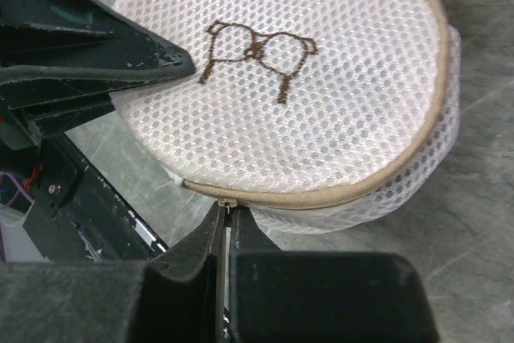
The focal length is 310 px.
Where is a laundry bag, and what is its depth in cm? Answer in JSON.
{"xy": [305, 130], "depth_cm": 13.4}
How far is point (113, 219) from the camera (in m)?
0.331
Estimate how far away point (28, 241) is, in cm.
38.7
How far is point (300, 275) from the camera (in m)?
0.032
